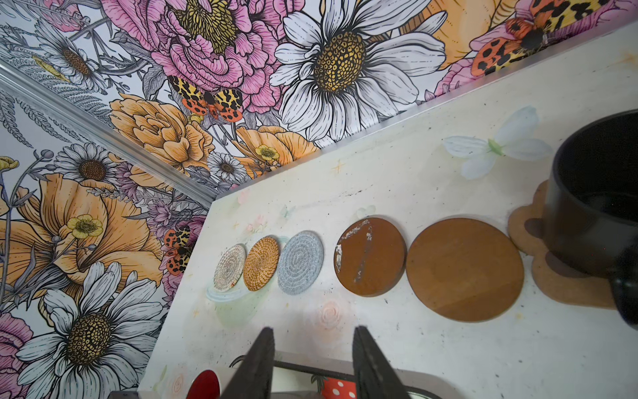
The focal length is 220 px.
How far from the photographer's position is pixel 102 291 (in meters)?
0.575

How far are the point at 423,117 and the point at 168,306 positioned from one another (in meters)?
0.817

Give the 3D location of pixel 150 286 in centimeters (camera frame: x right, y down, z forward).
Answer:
(-47.7, 20.5, 65.8)

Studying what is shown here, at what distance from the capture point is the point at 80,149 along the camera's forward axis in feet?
1.947

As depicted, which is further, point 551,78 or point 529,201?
point 551,78

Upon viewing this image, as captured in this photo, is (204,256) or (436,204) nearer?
(436,204)

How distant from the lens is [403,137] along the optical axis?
0.397 meters

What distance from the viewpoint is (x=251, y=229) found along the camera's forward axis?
1.834ft

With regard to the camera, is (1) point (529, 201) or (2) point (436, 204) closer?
(1) point (529, 201)

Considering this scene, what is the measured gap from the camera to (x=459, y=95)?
375 mm

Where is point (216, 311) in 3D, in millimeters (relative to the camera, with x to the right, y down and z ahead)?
(-214, 208, 496)

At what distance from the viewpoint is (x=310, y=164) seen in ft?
1.745

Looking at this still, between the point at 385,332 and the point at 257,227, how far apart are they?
0.369 m

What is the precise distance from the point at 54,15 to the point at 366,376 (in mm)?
694

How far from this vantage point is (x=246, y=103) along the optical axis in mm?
490

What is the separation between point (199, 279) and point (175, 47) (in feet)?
1.622

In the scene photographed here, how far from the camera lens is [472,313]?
0.740ft
